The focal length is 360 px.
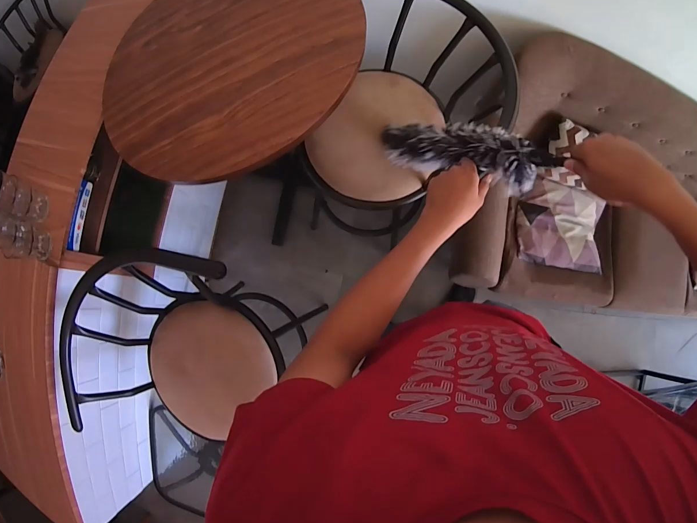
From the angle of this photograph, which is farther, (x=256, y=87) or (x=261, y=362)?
(x=261, y=362)

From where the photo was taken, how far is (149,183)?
97.2 centimetres

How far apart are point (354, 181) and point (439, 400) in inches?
25.06

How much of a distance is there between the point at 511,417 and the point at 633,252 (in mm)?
1296

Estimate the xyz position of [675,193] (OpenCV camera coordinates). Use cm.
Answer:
(31.7, -6.0, 23.3)

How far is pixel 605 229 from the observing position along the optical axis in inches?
42.72

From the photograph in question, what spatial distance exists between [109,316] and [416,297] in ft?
4.149

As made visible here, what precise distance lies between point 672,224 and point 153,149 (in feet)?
2.569

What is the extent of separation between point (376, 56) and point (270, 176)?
814 mm

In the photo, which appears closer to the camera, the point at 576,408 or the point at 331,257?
the point at 576,408

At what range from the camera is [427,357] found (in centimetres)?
37.4

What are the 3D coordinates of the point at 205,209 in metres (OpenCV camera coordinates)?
(-0.583, -0.192, 1.332)

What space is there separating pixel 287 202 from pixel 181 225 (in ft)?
1.651

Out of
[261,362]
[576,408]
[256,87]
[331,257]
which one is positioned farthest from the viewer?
[331,257]

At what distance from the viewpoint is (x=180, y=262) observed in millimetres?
583

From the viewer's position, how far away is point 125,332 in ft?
3.082

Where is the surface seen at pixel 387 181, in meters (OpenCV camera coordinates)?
(0.089, -0.182, 0.797)

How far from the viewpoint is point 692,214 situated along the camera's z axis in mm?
224

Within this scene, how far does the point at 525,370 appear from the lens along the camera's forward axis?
29.6 cm

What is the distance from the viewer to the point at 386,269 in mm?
476

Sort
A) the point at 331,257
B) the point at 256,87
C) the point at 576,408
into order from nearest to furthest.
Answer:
the point at 576,408
the point at 256,87
the point at 331,257

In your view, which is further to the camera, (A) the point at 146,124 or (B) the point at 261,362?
(B) the point at 261,362

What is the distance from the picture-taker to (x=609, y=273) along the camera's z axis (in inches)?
41.18
